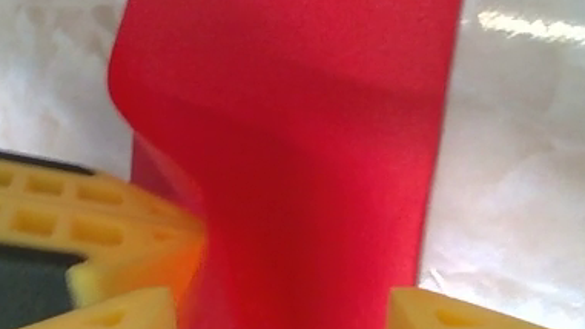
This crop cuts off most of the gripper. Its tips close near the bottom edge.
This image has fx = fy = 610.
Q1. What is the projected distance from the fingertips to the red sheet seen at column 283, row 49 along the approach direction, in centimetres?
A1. approx. 7.1 centimetres

